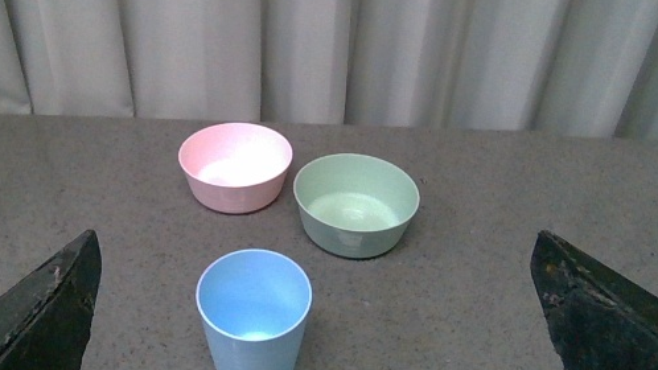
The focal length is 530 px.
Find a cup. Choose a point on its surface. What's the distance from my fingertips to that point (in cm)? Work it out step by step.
Where the fingertips would meet: pixel (303, 244), depth ≈ 10.0 cm
Cup: pixel (254, 292), depth ≈ 39.5 cm
Ahead = object depth − fingertip depth = 39.5 − 10.0 = 29.5 cm
Right of the fingertips ≈ -1.4 cm
Down from the fingertips ≈ 10.2 cm
Straight-line distance = √(ahead² + right² + down²) = √(29.5² + (-1.4)² + 10.2²) = 31.2 cm
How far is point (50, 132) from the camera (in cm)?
67.5
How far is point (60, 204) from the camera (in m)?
0.552
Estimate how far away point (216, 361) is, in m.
0.358
